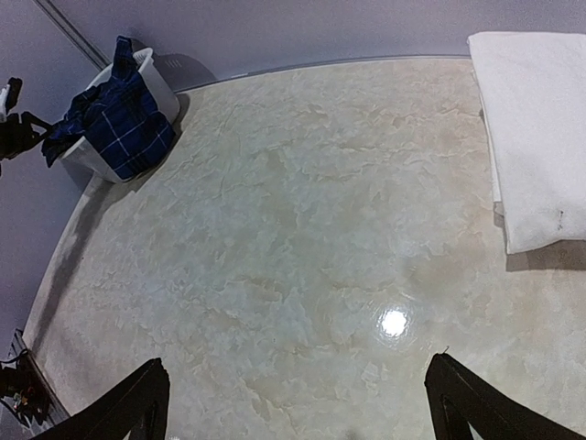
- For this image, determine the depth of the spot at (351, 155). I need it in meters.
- I'd estimate 0.372 meters.
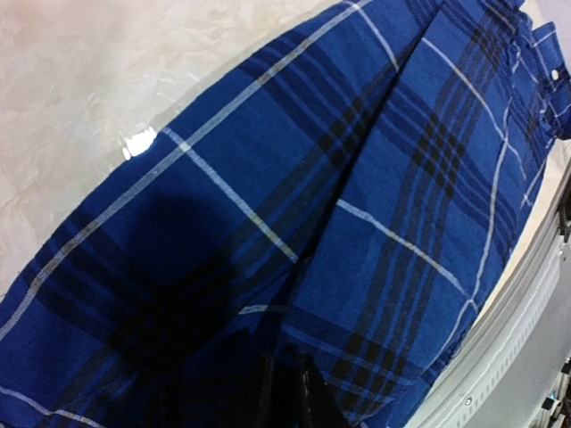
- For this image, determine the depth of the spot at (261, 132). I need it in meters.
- I'd estimate 0.124 meters.
